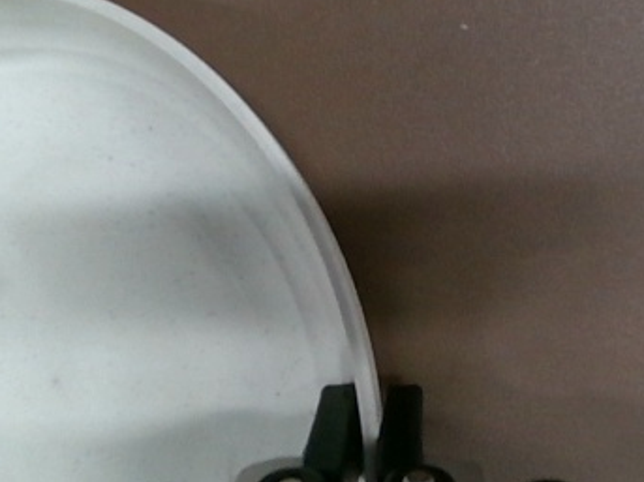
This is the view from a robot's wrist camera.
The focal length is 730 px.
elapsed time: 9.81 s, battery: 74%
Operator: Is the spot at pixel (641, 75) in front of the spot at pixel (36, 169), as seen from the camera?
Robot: Yes.
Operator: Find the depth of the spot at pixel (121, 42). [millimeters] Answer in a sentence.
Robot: The distance between the lens and the spot at pixel (121, 42) is 167 mm.
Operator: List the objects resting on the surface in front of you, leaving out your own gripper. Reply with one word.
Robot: Plate
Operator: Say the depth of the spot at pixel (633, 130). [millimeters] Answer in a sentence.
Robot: From the look of it, the spot at pixel (633, 130) is 140 mm from the camera.
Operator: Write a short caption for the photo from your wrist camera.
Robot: Gripper at a white dish's rim
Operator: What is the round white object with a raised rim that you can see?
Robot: A plate or shallow dish
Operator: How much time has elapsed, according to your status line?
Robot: 9.81 s
